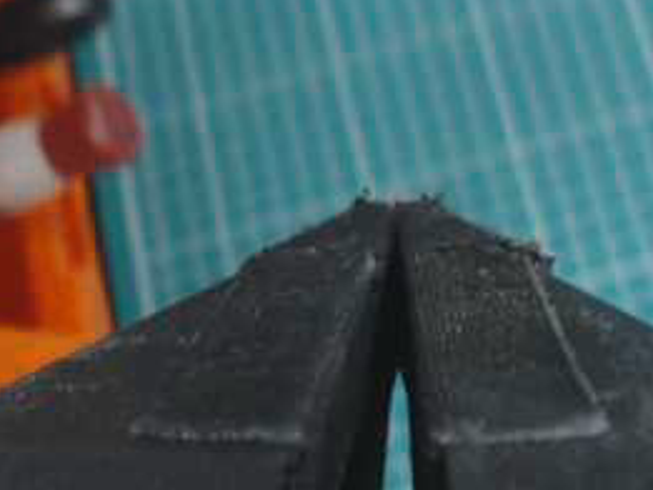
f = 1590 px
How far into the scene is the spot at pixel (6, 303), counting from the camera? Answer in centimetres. About 37.6 cm from the camera.
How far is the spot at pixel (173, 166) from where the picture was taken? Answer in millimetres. Somewhere near 545 mm.
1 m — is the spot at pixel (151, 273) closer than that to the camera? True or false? True.
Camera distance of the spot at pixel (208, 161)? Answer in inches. 21.3 in or so.
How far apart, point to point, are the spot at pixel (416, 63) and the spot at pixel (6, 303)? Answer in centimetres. ~20.1 cm
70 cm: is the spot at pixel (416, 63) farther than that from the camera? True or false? False.
